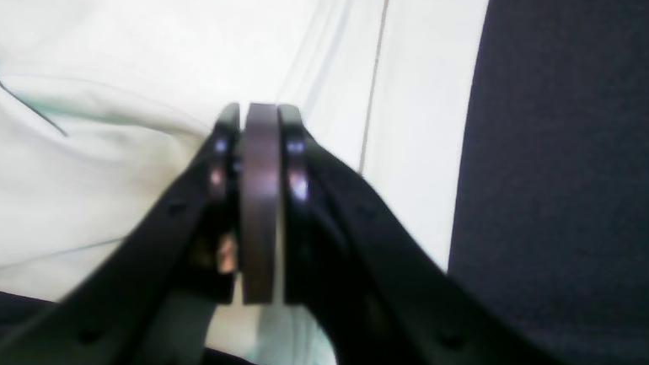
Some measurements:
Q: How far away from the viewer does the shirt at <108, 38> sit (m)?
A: About 0.198 m.
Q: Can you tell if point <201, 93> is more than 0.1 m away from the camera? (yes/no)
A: Yes.
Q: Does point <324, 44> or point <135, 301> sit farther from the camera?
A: Point <324, 44>.
